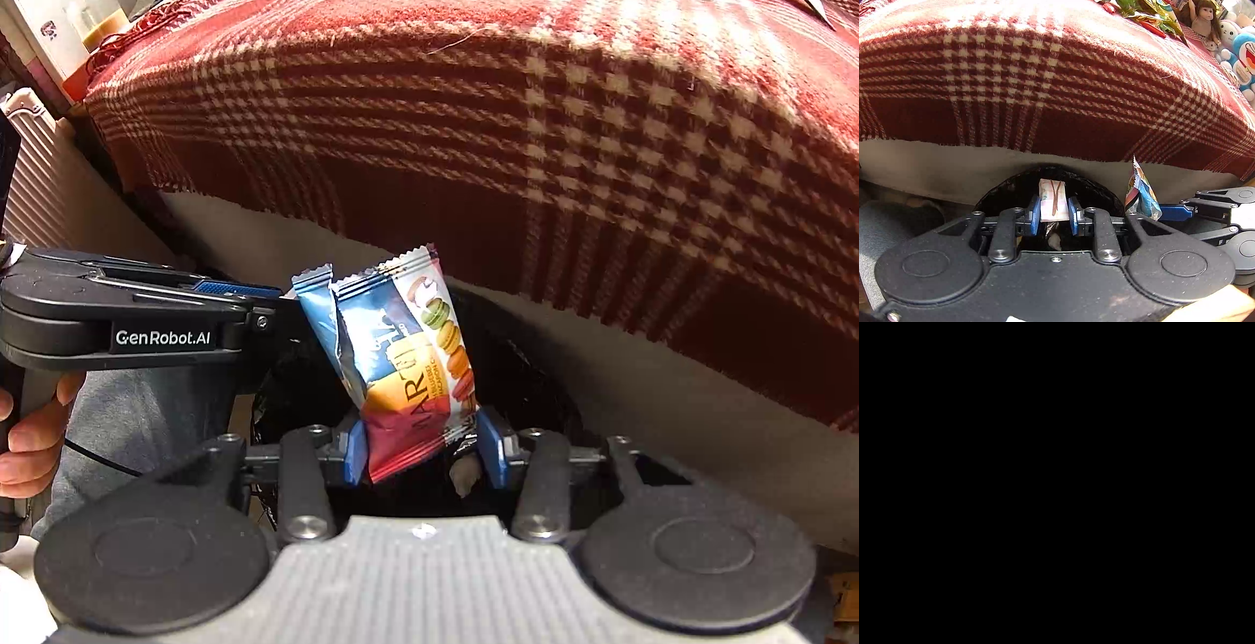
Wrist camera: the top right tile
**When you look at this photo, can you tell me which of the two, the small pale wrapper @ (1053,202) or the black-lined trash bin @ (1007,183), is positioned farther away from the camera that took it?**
The black-lined trash bin.

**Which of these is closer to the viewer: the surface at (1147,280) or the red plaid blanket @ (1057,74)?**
The surface at (1147,280).

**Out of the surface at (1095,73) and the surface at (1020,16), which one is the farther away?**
The surface at (1095,73).

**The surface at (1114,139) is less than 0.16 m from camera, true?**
No.

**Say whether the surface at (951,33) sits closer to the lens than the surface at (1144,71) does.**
Yes.

